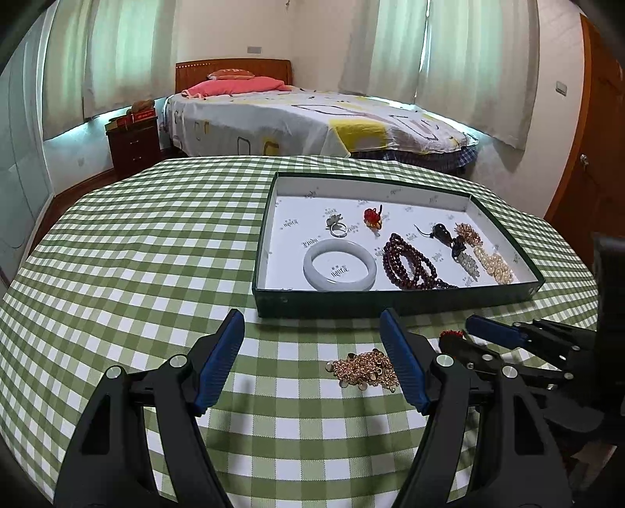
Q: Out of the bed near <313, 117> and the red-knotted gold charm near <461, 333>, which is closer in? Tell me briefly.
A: Closer: the red-knotted gold charm
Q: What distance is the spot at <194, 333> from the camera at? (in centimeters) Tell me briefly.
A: 16.3 cm, roughly.
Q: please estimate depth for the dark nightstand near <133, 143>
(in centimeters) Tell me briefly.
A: 138.3 cm.
